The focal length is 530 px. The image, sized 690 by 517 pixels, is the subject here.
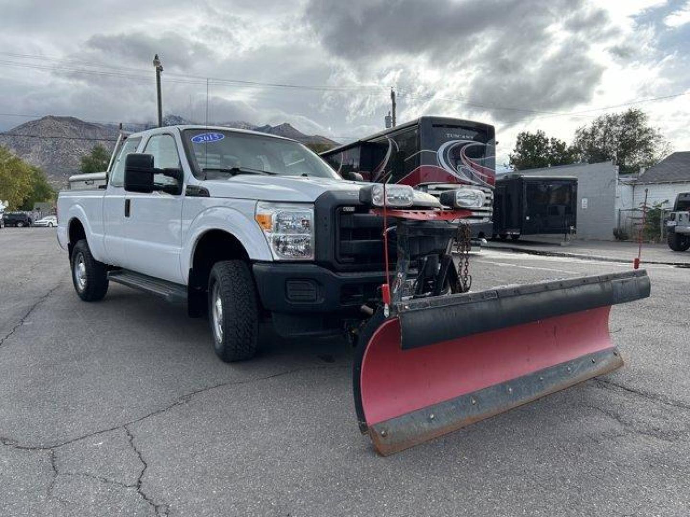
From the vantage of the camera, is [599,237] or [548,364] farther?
[599,237]

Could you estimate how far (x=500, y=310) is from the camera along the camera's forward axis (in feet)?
10.4

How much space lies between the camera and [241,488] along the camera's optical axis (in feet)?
8.73

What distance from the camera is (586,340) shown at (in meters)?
4.23

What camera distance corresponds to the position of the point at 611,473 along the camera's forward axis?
9.10 feet

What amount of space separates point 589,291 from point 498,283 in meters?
4.72

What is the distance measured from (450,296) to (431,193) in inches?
444

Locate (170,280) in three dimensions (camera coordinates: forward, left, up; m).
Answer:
(5.37, 1.75, -0.22)

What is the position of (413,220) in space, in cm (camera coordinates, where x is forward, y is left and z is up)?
(367, -47, 26)

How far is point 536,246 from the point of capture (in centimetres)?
2106

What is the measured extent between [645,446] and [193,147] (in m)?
4.39

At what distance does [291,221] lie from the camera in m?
3.99

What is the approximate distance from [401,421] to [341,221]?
1.59 m

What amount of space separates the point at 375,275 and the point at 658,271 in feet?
32.2

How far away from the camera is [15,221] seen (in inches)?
2219

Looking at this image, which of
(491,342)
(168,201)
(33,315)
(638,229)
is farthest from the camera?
(638,229)

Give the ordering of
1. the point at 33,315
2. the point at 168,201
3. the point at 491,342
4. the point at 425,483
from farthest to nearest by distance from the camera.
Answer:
the point at 33,315 → the point at 168,201 → the point at 491,342 → the point at 425,483

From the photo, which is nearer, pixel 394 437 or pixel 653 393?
pixel 394 437

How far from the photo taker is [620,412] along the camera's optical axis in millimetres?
3533

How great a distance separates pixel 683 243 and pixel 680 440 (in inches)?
655

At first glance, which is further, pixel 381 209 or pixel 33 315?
pixel 33 315

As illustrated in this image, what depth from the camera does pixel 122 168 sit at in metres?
6.47

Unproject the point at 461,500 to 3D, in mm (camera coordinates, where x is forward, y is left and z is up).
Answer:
(2547, -557, -1153)
